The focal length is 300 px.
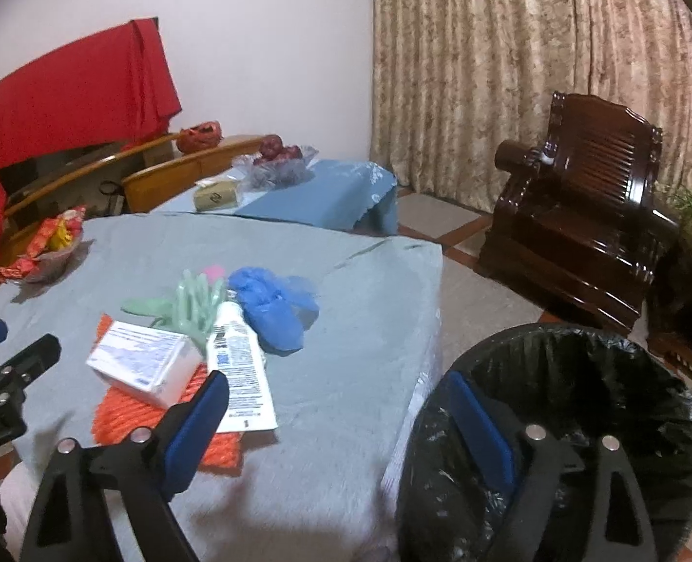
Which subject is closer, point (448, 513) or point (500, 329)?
point (448, 513)

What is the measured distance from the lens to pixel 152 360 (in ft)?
0.591

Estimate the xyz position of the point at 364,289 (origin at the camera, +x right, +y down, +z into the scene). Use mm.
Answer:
(24, 11, 388)

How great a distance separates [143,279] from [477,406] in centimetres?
53.0

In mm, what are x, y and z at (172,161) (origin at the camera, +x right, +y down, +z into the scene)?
(-807, -570, 1158)

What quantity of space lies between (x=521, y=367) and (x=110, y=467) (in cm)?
34.4

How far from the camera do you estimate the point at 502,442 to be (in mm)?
66

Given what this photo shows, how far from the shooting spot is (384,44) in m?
1.913

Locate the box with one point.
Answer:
(143, 362)

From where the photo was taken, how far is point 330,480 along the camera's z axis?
18.2cm

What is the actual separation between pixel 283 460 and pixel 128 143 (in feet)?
4.753

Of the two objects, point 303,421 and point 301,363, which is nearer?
point 303,421

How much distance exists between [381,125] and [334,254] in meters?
2.308

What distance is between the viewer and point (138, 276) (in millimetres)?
445

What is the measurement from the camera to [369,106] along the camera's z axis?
7.522ft

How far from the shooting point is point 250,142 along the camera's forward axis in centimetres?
139.9

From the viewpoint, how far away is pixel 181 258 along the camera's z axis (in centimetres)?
48.7

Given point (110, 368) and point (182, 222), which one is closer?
point (110, 368)

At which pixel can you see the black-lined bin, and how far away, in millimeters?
[582,410], 272 millimeters

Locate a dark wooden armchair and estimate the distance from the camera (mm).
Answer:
(577, 201), 1202 mm

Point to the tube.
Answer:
[238, 362]
